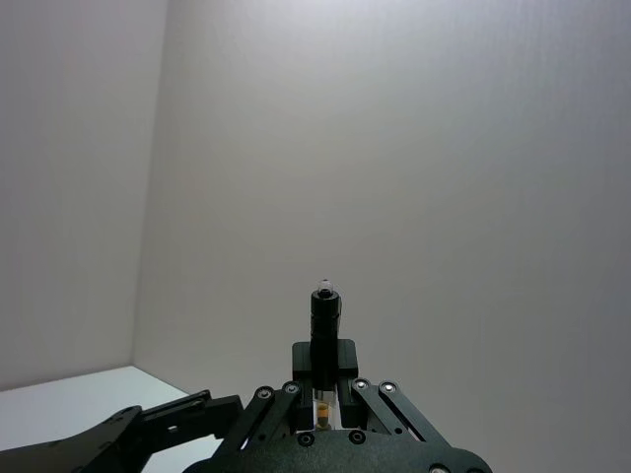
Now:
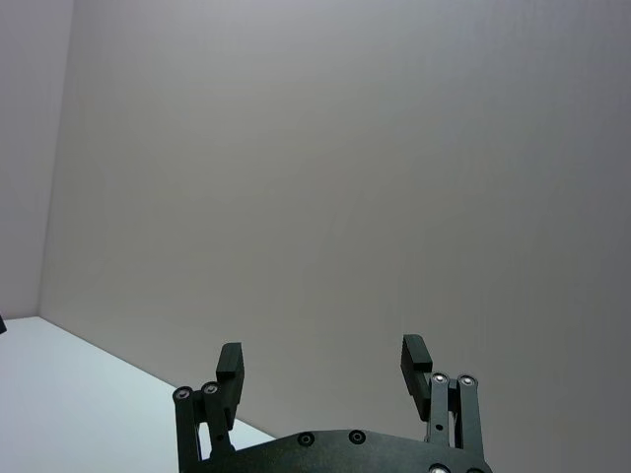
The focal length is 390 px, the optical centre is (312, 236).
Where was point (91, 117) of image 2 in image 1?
[176, 191]
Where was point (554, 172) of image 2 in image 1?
[614, 240]
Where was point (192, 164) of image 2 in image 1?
[271, 232]
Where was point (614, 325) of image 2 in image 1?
out of view
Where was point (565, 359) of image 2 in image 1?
out of view
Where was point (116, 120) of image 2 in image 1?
[199, 194]
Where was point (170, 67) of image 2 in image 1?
[246, 148]
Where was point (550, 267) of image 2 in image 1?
[619, 326]
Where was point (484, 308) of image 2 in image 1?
[557, 364]
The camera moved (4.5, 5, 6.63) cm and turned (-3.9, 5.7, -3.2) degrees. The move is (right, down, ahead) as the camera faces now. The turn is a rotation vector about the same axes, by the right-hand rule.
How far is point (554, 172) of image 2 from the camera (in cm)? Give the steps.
Match in image 1: (614, 240)
Lens distortion: small
Without the rotation = (614, 240) rotated by (3.9, -5.7, 3.2) degrees = (556, 229)
Parallax in y = 229 − 172 = 57 px
Pixels from centre = 229 − 236 = -7 px
Depth = (focal length × move down − pixels from centre × move ahead) ÷ parallax = (390 × 5 − (-7) × 6.63) ÷ 57 = (1950 − (-46.41)) ÷ 57 = 1996.41 ÷ 57 = 35.0 cm
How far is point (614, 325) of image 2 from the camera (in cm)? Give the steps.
Match in image 1: out of view, so can't triangulate
Depth by eye ≈ 32.2 cm
